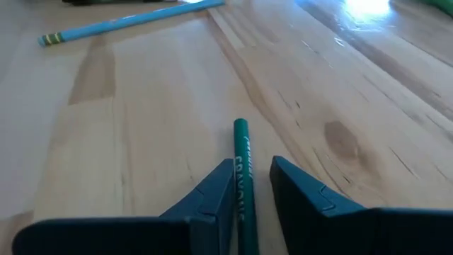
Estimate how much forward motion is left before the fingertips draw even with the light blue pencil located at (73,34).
3.1 in or so.
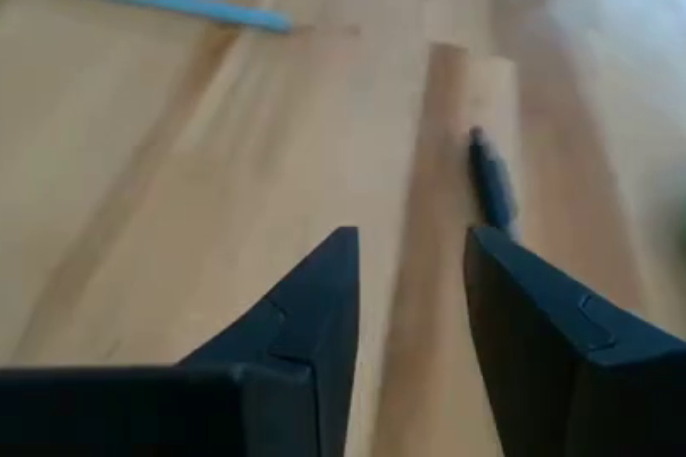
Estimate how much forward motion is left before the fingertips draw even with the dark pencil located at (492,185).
3.8 in or so.
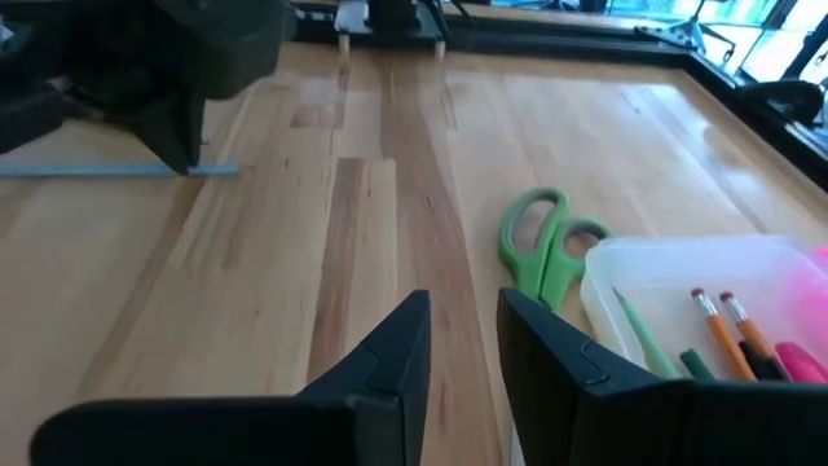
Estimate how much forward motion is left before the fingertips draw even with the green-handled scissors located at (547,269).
5.1 in or so.
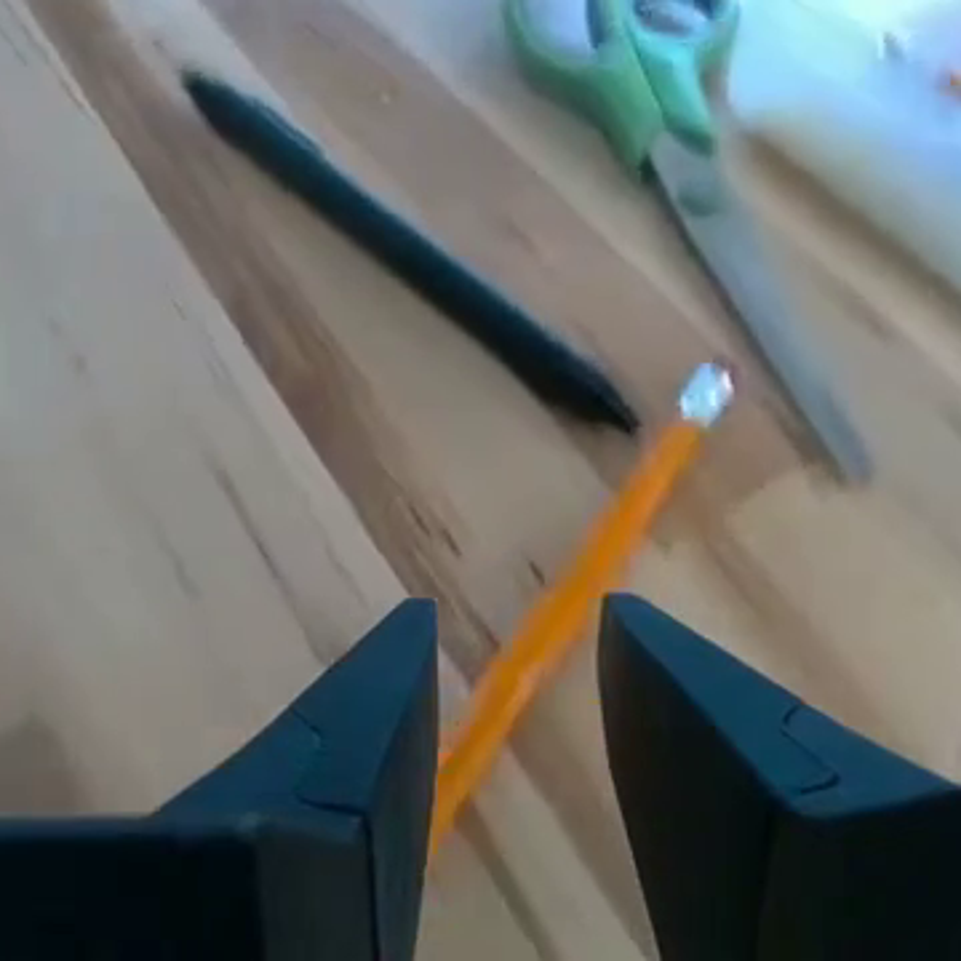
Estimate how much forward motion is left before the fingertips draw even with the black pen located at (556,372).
2.8 in or so.
